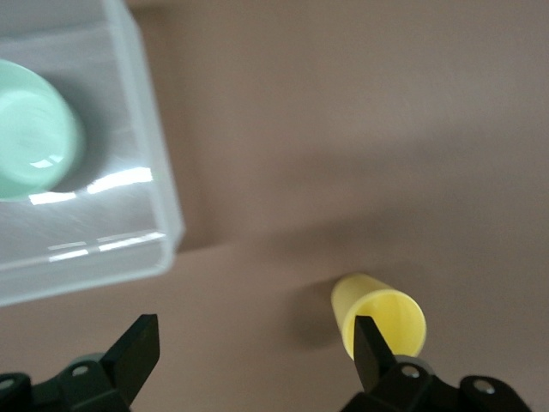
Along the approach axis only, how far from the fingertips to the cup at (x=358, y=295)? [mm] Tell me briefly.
Approx. 145 mm.
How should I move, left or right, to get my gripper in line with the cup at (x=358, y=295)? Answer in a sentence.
It's right for the cup at (x=358, y=295).
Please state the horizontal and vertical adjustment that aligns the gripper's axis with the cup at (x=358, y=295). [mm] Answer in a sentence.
The gripper should go 87 mm to the right and 31 mm down.
